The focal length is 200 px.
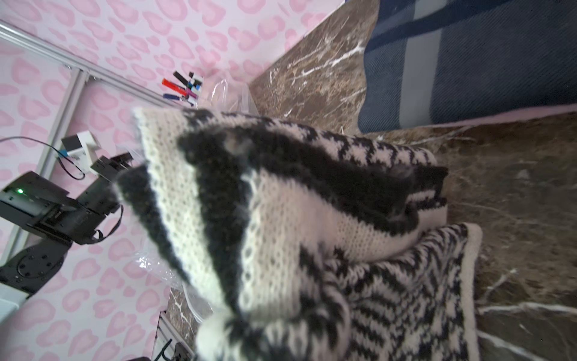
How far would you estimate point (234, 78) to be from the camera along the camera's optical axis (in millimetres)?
667

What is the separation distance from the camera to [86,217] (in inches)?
14.40

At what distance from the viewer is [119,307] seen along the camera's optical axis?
0.676m

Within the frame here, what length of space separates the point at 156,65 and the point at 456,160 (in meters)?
0.806

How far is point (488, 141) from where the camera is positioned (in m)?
0.202

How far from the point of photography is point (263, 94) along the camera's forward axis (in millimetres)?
551

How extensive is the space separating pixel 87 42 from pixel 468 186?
0.944 meters

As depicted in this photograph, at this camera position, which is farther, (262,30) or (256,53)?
(256,53)

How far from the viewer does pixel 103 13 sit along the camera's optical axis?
50.7 cm

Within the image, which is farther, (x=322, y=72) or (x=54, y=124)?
(x=54, y=124)

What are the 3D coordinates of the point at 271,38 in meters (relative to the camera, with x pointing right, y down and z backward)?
(-0.037, -0.345, -0.523)

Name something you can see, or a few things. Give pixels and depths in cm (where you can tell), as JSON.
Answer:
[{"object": "black-and-white knitted blanket", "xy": [281, 219]}, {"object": "folded navy plaid blanket", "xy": [468, 62], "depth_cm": 17.9}]

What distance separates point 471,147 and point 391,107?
8.8 centimetres

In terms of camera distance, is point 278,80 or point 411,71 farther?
point 278,80

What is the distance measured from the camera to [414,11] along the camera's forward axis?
22.2 centimetres

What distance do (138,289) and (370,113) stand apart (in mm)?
894

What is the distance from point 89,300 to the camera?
2.067 ft

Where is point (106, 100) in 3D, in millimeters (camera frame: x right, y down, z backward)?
(-628, -263, -703)
